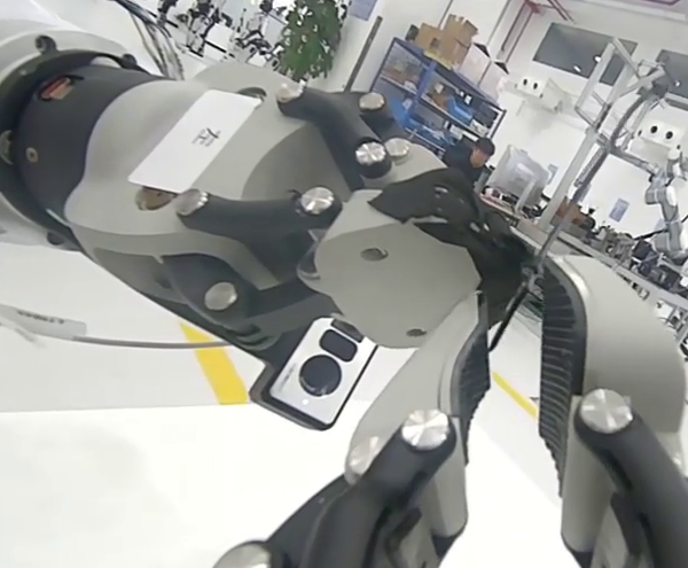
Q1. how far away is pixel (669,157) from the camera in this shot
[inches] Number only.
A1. 138.9

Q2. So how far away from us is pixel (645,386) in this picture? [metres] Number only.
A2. 0.078

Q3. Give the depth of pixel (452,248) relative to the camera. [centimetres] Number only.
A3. 11.6

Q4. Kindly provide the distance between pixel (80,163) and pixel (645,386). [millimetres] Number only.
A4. 160

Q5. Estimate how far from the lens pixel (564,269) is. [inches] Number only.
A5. 3.9

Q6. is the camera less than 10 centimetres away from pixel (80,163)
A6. No.

